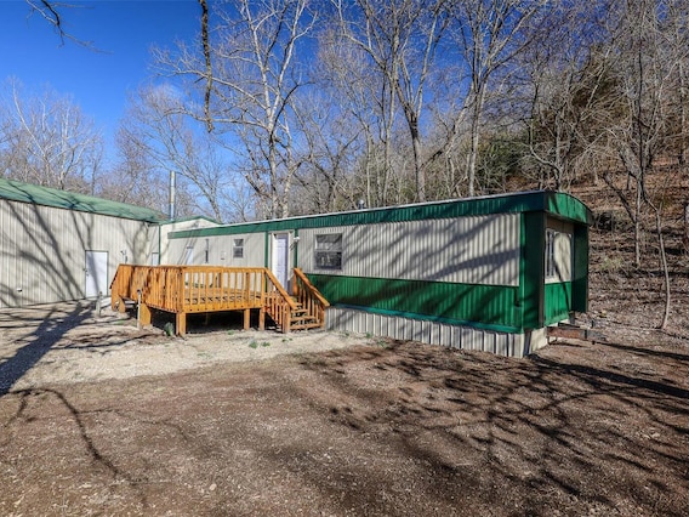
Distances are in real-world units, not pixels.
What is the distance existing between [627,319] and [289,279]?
8.41m

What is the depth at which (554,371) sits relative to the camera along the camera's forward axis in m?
5.84

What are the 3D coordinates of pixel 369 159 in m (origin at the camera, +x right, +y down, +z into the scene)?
(1.22, -4.95, 19.68)

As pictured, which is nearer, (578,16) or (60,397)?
(60,397)

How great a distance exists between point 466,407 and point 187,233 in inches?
488

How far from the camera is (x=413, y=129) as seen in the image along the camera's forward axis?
13.9 meters

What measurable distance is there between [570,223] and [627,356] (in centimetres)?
303

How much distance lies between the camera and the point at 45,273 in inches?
503

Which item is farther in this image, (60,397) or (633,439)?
(60,397)

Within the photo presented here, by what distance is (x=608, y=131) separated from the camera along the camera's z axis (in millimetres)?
10527

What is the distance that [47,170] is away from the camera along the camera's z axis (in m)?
25.7

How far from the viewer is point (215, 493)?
2.63m

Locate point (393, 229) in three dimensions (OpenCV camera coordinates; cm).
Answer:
(101, -59, 822)

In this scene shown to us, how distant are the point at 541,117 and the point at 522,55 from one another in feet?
7.21

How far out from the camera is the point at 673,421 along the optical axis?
4.07 metres

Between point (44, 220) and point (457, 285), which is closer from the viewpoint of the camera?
point (457, 285)

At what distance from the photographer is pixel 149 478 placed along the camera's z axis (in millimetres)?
2760

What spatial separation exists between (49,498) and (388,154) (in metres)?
16.8

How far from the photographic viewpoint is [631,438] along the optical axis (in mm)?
3664

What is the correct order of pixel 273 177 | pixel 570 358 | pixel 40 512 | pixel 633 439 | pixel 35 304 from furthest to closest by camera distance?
pixel 273 177 > pixel 35 304 > pixel 570 358 > pixel 633 439 > pixel 40 512

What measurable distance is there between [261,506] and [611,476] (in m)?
2.59

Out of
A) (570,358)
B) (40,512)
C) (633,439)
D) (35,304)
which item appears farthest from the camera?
(35,304)

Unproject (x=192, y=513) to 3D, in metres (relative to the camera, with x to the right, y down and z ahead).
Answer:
(-0.95, 1.59, 2.39)
